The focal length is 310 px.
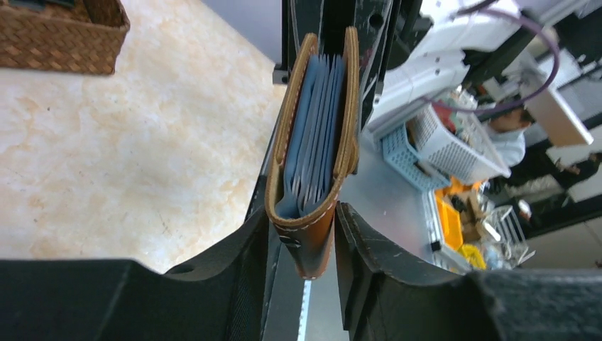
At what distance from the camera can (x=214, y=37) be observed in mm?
606

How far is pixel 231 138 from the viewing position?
0.504 meters

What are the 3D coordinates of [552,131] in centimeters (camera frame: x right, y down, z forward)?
(74.5, -11.7, 91.6)

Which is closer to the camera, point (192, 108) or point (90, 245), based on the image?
point (90, 245)

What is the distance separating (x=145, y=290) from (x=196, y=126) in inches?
18.15

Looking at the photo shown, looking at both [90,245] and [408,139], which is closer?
[90,245]

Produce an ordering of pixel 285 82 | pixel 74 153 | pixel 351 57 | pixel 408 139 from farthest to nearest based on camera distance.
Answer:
pixel 408 139
pixel 74 153
pixel 285 82
pixel 351 57

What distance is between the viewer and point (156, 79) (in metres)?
0.455

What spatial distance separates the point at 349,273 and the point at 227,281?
0.037 m

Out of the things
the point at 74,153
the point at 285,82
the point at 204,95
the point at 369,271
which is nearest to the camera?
the point at 369,271

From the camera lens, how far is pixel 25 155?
29.8 centimetres

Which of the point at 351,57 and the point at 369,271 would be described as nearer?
the point at 369,271

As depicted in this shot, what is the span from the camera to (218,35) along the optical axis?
620 millimetres

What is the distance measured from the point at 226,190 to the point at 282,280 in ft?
0.497

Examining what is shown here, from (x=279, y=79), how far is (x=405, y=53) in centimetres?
15.2

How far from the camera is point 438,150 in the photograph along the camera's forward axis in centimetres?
78.2

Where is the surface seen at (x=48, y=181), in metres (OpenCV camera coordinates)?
(-0.255, 0.011, 0.300)

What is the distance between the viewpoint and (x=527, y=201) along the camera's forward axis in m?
4.248

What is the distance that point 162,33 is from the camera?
511mm

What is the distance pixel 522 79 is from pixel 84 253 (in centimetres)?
107.8

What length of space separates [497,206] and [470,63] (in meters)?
4.141

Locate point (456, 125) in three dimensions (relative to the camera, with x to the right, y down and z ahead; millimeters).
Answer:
(448, -134, 908)

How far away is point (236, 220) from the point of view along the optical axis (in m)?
0.433
